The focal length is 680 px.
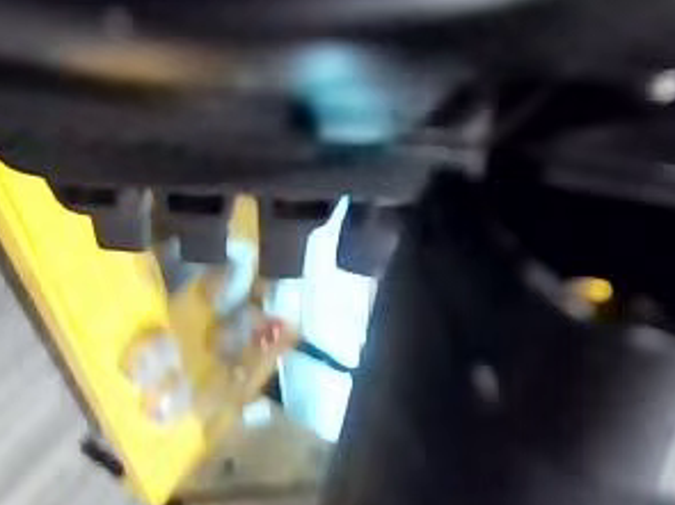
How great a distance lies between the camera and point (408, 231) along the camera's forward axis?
63 millimetres

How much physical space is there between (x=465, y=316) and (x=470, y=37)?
0.020 metres

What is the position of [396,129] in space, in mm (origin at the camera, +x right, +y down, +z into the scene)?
(5, -10, 58)

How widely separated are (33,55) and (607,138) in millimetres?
44

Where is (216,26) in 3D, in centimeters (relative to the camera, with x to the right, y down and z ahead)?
(-0.9, -1.6, 5.0)

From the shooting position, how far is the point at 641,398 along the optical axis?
0.050 m

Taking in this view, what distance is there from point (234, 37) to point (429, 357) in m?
0.029

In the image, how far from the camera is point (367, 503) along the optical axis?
64 millimetres

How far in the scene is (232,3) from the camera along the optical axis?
49mm

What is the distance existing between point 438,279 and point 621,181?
16 mm

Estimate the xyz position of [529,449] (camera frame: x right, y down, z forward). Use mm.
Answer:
(14, 15, 53)

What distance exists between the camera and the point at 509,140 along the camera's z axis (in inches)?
2.35

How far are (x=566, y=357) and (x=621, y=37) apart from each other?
0.023 meters

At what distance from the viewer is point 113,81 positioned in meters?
0.052

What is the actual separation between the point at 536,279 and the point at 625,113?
0.052 feet

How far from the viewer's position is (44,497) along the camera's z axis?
1347 millimetres

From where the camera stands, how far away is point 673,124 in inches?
2.31

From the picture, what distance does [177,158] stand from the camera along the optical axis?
70mm
